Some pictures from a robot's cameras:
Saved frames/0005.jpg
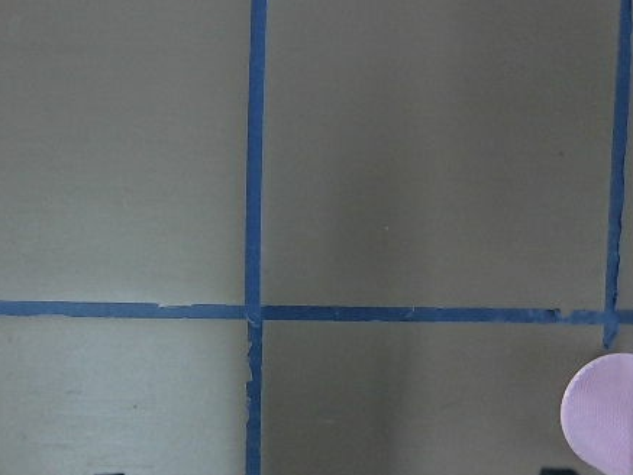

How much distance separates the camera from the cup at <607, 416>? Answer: 43.0 centimeters
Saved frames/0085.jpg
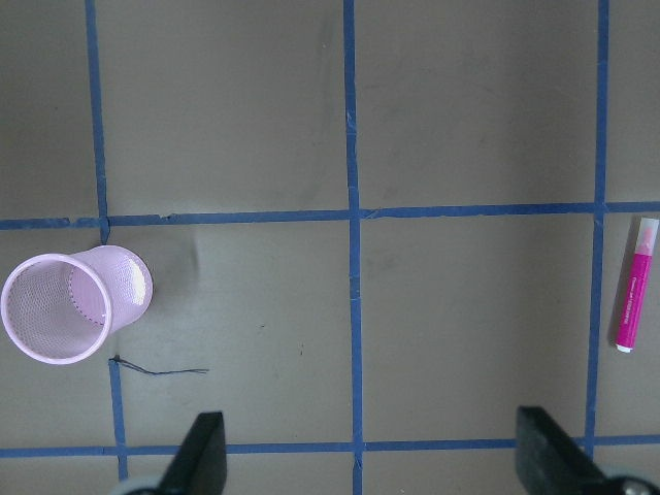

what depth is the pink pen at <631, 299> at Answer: 46.7 centimeters
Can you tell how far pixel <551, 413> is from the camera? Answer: 49.1 centimeters
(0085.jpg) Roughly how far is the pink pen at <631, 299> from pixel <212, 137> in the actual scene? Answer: 43.6 centimeters
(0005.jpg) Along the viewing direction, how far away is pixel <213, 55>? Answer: 43.9 centimeters
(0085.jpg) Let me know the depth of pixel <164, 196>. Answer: 46.7 centimeters
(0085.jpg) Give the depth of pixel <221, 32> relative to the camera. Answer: 44.6 centimeters
